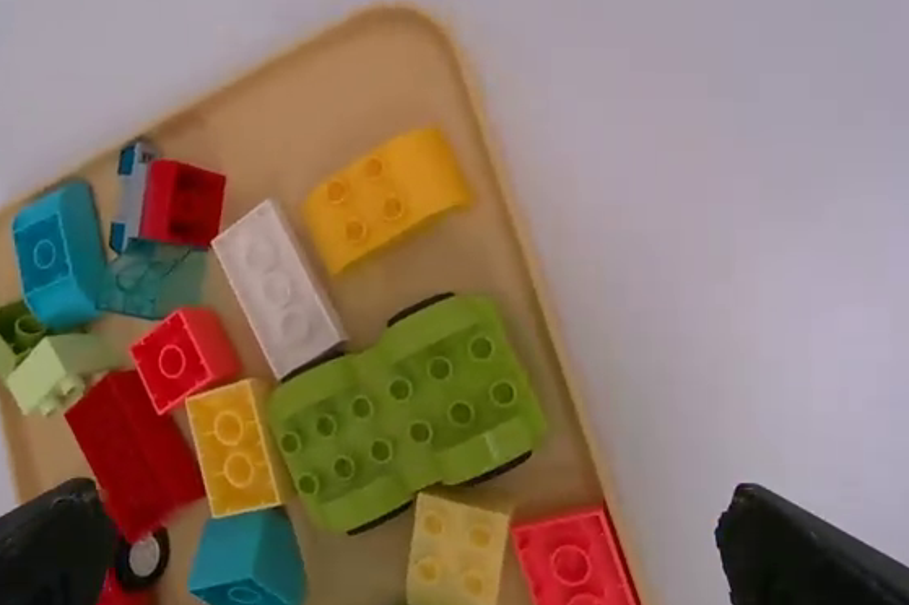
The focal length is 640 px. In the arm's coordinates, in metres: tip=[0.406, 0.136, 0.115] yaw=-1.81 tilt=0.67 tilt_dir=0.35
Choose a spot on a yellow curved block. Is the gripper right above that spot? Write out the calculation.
Yellow curved block: pixel (382, 199)
Going straight down, the gripper lands at: (572, 419)
Offset right in the image ≈ -0.059 m
Offset up in the image ≈ 0.077 m
Image right, in the arm's axes = (cos(yaw), sin(yaw)) = (cos(-1.81), sin(-1.81)) = (-0.237, -0.972)
Image up, in the arm's axes = (-sin(yaw), cos(yaw)) = (0.972, -0.237)
Move = offset right × image right + offset up × image up = -0.059 × (-0.237, -0.972) + 0.077 × (0.972, -0.237) = (0.089, 0.039) m
New position = tip + move = (0.406, 0.136) + (0.089, 0.039) = (0.495, 0.175) m
Distance to move = √(0.089² + 0.039²) = 0.097 m
Lined up (within 0.02 m)? 0.097 ≥ 0.02, so no
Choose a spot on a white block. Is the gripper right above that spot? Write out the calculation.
White block: pixel (278, 287)
Going straight down, the gripper lands at: (572, 419)
Offset right in the image ≈ -0.107 m
Offset up in the image ≈ 0.048 m
Image right, in the arm's axes = (cos(yaw), sin(yaw)) = (cos(-1.81), sin(-1.81)) = (-0.237, -0.972)
Image up, in the arm's axes = (-sin(yaw), cos(yaw)) = (0.972, -0.237)
Move = offset right × image right + offset up × image up = -0.107 × (-0.237, -0.972) + 0.048 × (0.972, -0.237) = (0.072, 0.093) m
New position = tip + move = (0.406, 0.136) + (0.072, 0.093) = (0.478, 0.229) m
Distance to move = √(0.072² + 0.093²) = 0.118 m
Lined up (within 0.02 m)? 0.118 ≥ 0.02, so no
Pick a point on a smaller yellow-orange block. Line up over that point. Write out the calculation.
Smaller yellow-orange block: pixel (236, 449)
Going straight down, the gripper lands at: (572, 419)
Offset right in the image ≈ -0.122 m
Offset up in the image ≈ -0.014 m
Image right, in the arm's axes = (cos(yaw), sin(yaw)) = (cos(-1.81), sin(-1.81)) = (-0.237, -0.972)
Image up, in the arm's axes = (-sin(yaw), cos(yaw)) = (0.972, -0.237)
Move = offset right × image right + offset up × image up = -0.122 × (-0.237, -0.972) + (-0.014) × (0.972, -0.237) = (0.015, 0.122) m
New position = tip + move = (0.406, 0.136) + (0.015, 0.122) = (0.421, 0.258) m
Distance to move = √(0.015² + 0.122²) = 0.123 m
Lined up already (within 0.02 m)? 0.123 ≥ 0.02, so no
